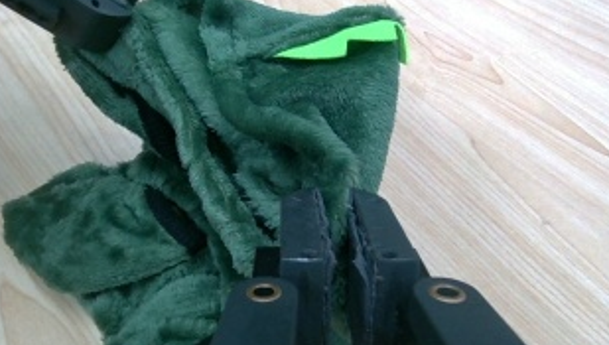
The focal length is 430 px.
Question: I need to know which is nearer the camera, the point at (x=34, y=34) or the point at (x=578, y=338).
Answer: point at (x=578, y=338)

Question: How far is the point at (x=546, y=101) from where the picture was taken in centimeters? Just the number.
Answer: 25.7

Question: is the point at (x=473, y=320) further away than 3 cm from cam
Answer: yes

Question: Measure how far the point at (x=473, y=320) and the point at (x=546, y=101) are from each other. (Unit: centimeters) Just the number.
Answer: 23.6

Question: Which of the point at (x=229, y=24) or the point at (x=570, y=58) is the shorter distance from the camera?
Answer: point at (x=229, y=24)

